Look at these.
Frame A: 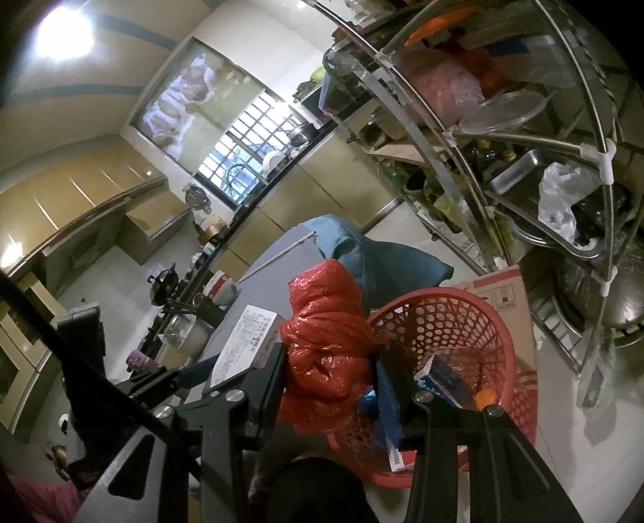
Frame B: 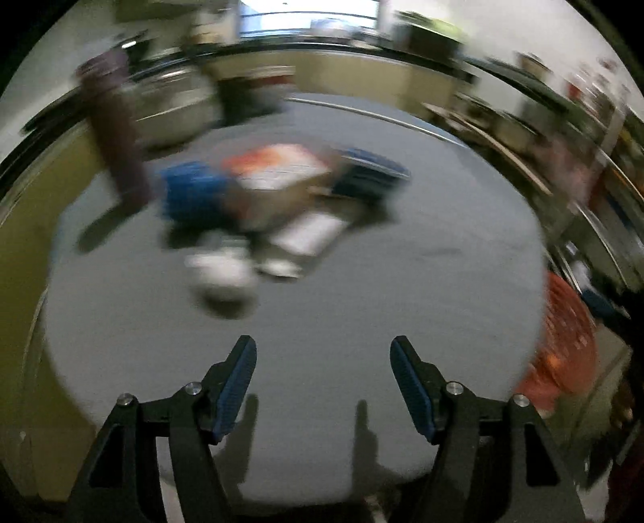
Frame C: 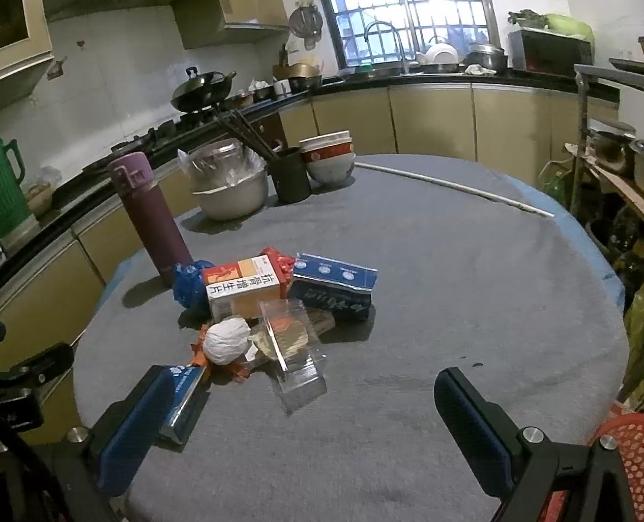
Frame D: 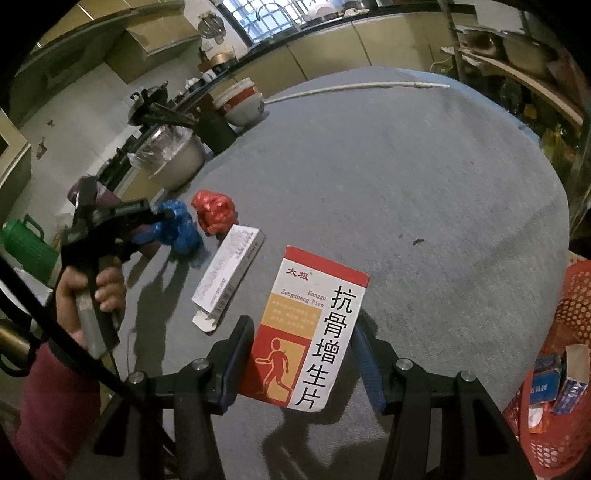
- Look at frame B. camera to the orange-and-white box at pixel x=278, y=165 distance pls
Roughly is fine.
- About 7 in.
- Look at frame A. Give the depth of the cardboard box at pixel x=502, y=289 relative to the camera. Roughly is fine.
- About 13 in.
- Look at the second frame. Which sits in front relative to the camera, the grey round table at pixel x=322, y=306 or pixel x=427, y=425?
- Pixel x=427, y=425.
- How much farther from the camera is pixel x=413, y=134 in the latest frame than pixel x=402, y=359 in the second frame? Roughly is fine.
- 5 in.
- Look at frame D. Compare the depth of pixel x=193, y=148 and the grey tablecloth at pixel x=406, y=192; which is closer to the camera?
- The grey tablecloth at pixel x=406, y=192.
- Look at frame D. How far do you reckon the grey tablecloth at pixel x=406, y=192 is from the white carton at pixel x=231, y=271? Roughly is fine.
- About 7 in.
